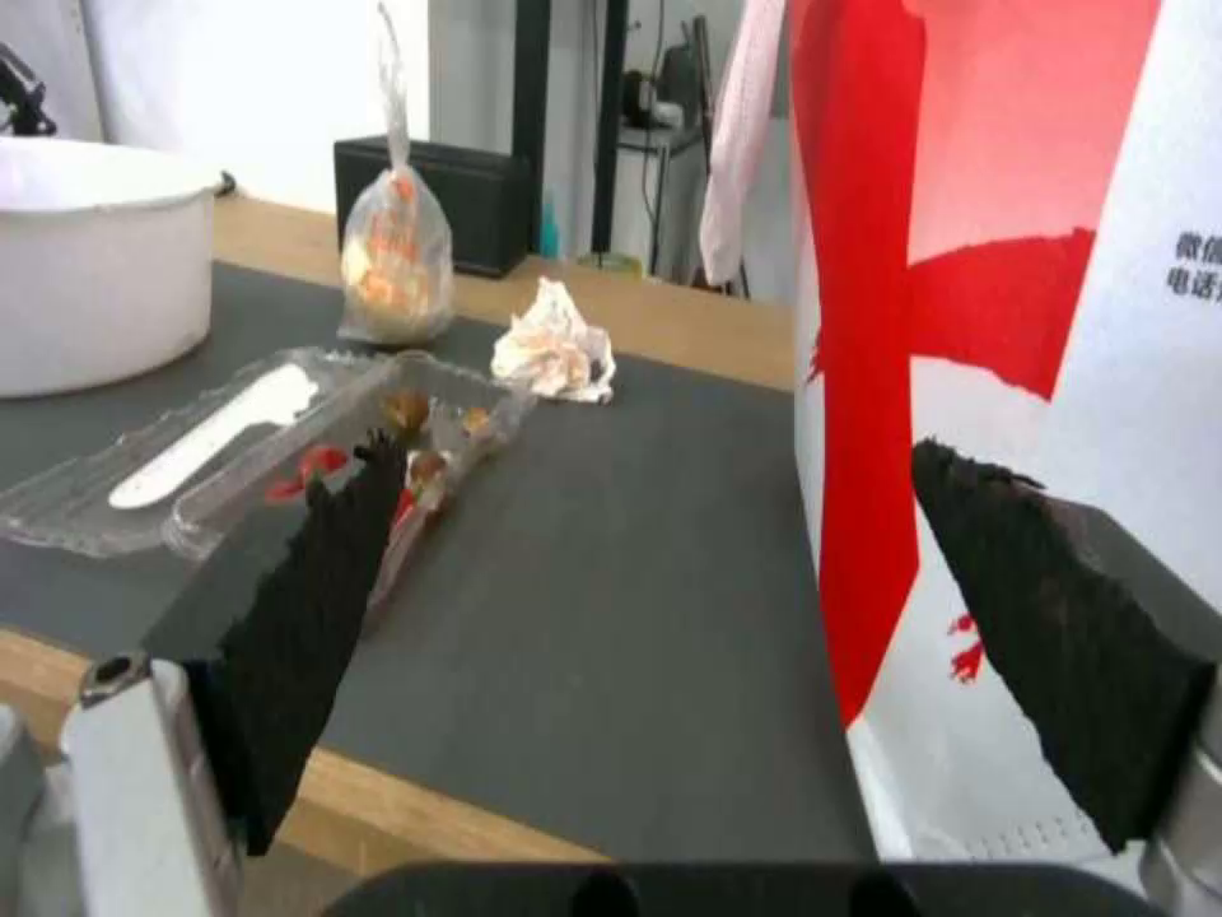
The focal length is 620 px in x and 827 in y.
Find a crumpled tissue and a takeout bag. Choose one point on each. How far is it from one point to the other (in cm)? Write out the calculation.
Crumpled tissue: at (556, 347), depth ≈ 48.4 cm
Takeout bag: at (1018, 256), depth ≈ 16.2 cm
Difference in the image plane ≈ 15.3 cm
Depth difference = 48.4 − 16.2 = 32.2 cm
Straight-line distance = √(difference in the image plane² + depth difference²) = √(15.3² + 32.2²) = 35.7 cm
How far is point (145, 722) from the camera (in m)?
0.069
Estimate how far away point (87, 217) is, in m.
0.366
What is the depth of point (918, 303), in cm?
18.6
